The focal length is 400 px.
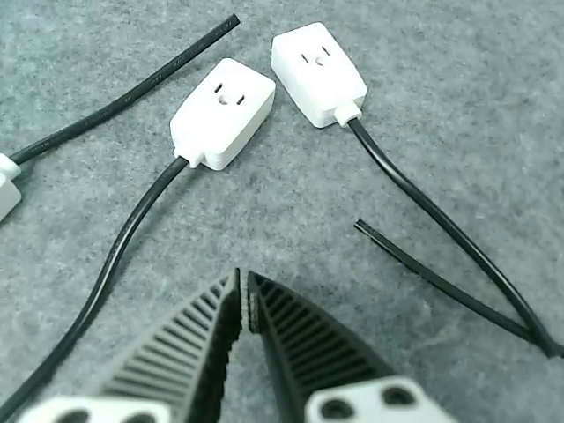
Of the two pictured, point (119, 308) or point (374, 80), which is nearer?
point (119, 308)

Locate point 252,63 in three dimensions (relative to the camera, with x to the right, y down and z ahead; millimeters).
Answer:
(-15, -83, 220)

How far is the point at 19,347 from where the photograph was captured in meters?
0.16

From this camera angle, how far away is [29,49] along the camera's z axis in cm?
20.9

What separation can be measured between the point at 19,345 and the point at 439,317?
17.3 centimetres

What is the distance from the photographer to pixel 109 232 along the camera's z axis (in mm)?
176

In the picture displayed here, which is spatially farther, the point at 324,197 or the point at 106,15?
the point at 106,15

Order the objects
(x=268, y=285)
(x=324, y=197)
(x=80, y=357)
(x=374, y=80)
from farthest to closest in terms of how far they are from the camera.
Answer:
(x=374, y=80) > (x=324, y=197) > (x=80, y=357) > (x=268, y=285)

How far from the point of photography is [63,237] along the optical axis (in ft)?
0.57

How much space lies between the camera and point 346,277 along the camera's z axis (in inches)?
7.01

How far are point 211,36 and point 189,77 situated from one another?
24 mm

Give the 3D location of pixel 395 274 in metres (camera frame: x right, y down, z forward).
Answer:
(0.052, 0.028, 0.180)

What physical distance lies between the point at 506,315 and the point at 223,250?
0.423ft

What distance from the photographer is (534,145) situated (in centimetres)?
21.4

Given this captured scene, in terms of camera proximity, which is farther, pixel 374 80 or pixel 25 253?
pixel 374 80

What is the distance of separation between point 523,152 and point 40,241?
240mm

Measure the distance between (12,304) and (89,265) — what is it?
3.2 centimetres

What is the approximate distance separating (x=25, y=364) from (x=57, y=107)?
12.0 centimetres

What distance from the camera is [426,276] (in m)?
0.18

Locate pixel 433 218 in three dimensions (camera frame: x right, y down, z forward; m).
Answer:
(0.074, 0.003, 0.192)

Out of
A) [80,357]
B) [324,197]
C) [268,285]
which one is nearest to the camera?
[268,285]

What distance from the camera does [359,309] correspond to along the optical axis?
0.568 ft

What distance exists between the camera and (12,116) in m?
0.19
